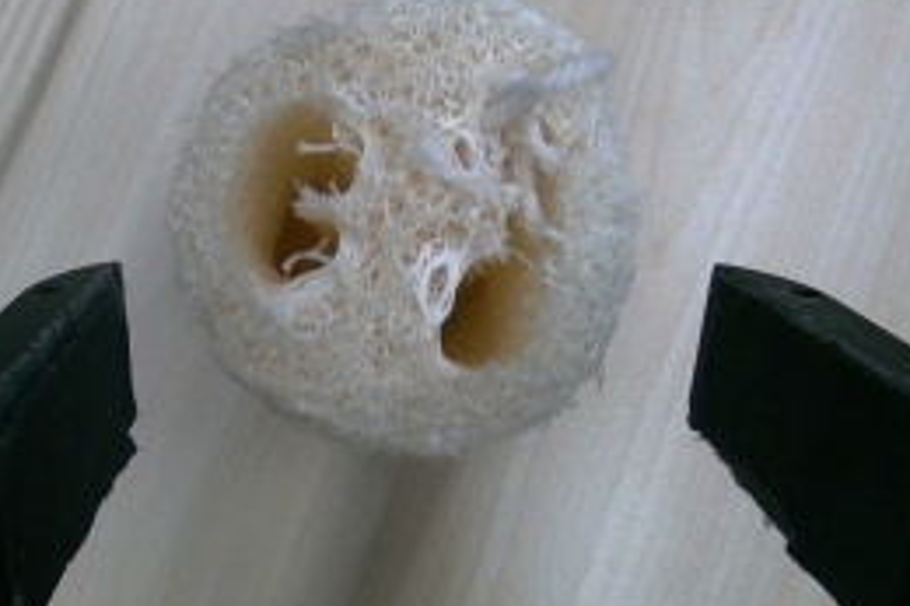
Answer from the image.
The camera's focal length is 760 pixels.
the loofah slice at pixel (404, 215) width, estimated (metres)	0.058
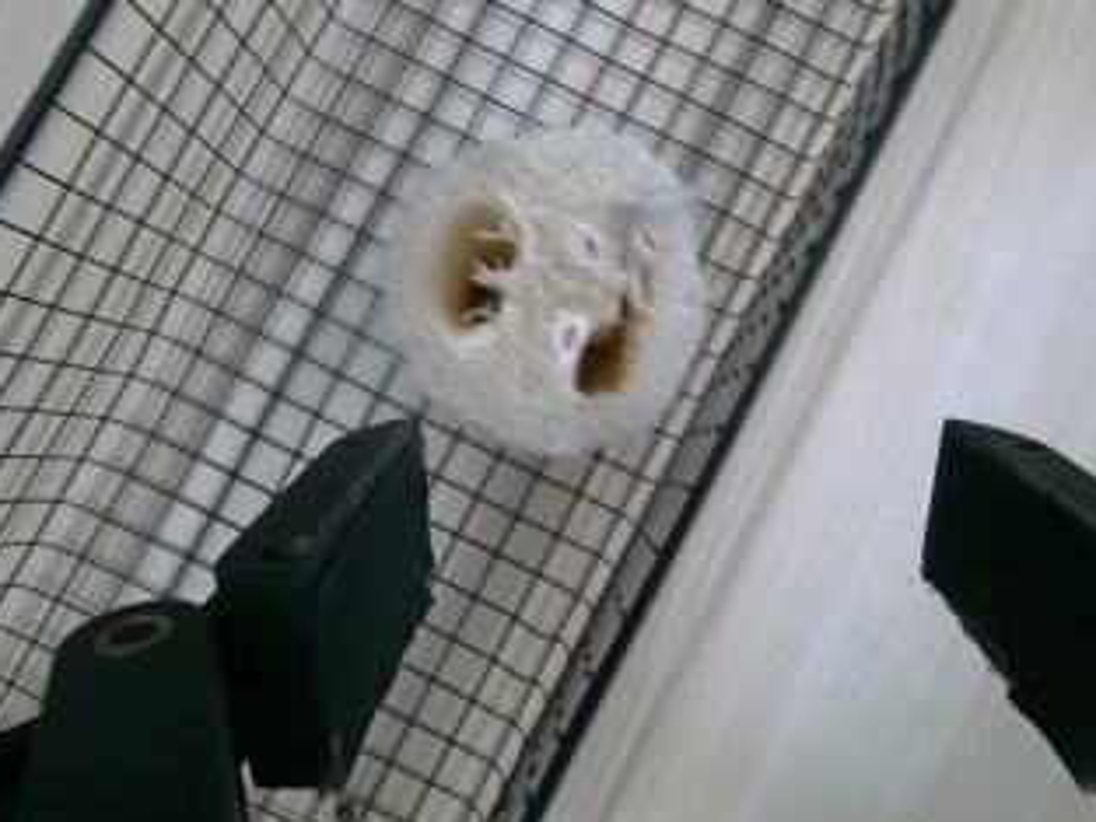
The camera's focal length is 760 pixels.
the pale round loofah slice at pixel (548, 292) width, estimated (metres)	0.057
